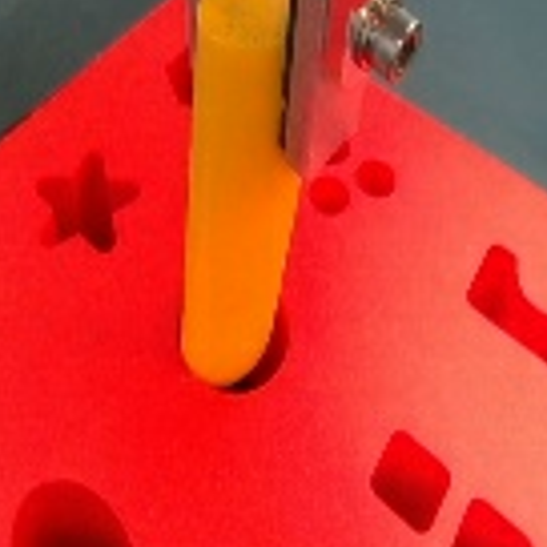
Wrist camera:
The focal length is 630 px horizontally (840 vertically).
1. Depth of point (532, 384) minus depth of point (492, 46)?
-0.169 meters.
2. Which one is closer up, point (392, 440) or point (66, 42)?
Point (392, 440).
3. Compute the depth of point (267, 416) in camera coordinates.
0.189 meters.
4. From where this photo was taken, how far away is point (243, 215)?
0.153 meters.
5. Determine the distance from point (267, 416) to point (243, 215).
0.056 meters.
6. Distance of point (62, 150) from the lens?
0.231 meters.
